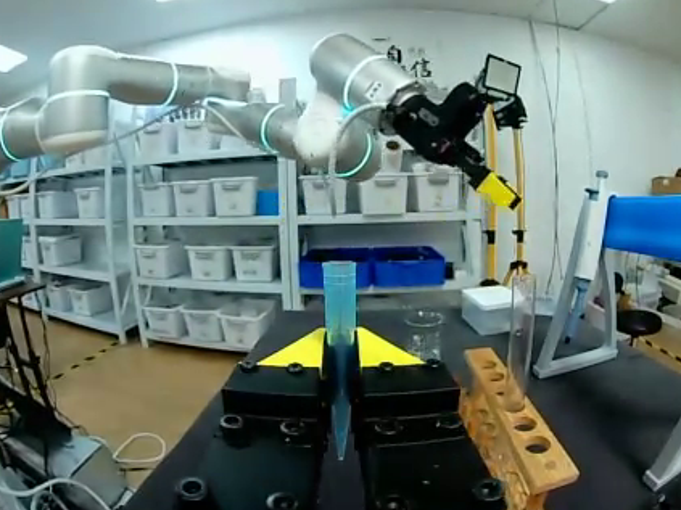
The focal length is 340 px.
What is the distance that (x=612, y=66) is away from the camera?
81.56 inches

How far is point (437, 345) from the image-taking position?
0.515m

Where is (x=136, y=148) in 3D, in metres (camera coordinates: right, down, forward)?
(-1.502, -0.727, 2.067)

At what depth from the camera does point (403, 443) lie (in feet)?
0.244

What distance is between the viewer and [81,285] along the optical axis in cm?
240.0

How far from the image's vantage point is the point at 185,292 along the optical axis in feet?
8.169

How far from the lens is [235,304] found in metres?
2.252

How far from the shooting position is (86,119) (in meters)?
0.405

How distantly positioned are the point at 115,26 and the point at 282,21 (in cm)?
154.9

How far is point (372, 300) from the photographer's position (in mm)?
2256

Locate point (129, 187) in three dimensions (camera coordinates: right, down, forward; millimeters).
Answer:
(-1496, -431, 2037)

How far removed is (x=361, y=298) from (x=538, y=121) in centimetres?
196.6

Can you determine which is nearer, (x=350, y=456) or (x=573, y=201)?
(x=350, y=456)

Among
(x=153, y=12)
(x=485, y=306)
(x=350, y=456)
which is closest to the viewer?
(x=350, y=456)

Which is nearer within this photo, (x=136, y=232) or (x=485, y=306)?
(x=485, y=306)

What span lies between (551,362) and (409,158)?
69.28 inches

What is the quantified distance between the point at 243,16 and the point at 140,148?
1.393 m

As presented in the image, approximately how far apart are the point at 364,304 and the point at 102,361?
74.89 inches

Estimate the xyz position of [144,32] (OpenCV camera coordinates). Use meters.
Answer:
(-1.801, -1.922, 2.185)

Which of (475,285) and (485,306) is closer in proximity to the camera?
(485,306)

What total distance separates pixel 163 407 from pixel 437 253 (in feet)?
6.163

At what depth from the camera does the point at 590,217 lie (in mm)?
347

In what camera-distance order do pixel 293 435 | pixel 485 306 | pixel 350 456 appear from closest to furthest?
pixel 293 435
pixel 350 456
pixel 485 306
